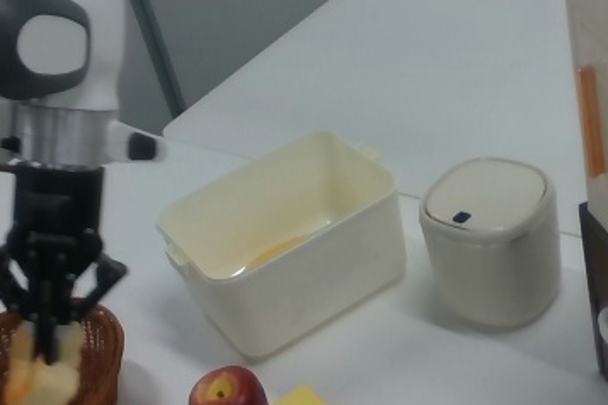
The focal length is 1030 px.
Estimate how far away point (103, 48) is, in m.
0.857
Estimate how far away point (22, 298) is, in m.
0.913
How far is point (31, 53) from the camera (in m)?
0.773
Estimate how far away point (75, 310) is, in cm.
89.6
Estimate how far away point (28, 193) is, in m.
0.866
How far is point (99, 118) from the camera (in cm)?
86.6
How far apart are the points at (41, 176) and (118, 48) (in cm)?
12.5
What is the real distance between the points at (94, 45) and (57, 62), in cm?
6.1
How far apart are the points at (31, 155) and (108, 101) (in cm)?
7.8
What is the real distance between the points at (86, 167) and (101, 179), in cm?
2.0
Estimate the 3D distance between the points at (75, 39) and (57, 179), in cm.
12.5
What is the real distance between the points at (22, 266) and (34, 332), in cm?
6.1
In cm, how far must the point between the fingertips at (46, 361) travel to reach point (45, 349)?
1.2
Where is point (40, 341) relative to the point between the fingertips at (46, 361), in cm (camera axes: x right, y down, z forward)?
-0.2, -2.0, -1.3
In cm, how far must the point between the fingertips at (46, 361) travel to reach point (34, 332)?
3.0
